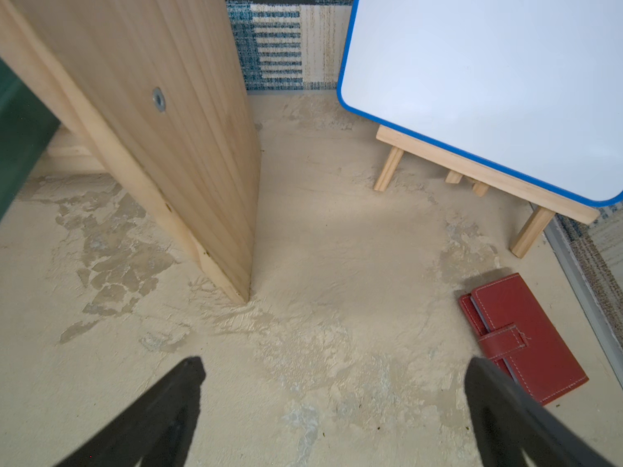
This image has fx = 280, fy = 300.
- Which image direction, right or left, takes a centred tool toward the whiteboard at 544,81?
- Right
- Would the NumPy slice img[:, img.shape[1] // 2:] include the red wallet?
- Yes
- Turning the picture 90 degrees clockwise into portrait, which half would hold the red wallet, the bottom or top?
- Bottom
